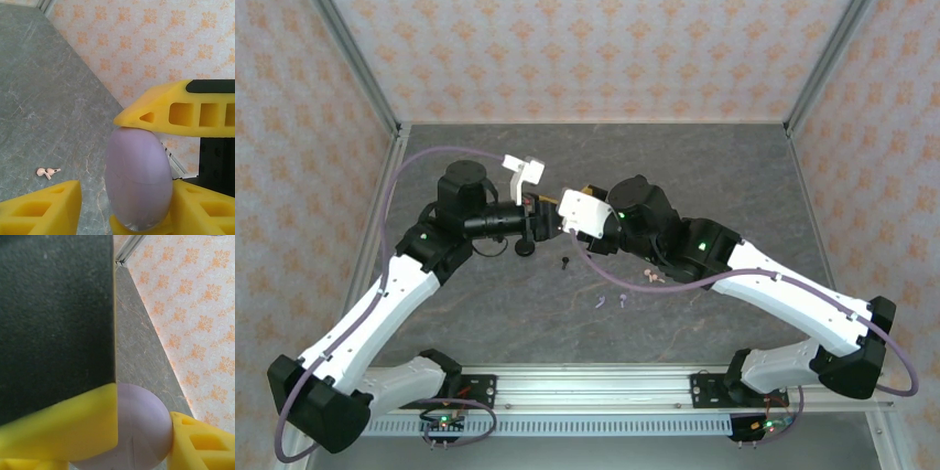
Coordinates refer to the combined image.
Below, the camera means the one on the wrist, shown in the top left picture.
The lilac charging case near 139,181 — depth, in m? 0.073 m
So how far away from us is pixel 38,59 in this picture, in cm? 58.6 cm
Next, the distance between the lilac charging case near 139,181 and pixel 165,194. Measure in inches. 0.5 in
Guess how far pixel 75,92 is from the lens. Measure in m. 0.618 m
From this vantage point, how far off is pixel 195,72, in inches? 25.9 in
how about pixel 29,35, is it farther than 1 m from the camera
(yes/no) no
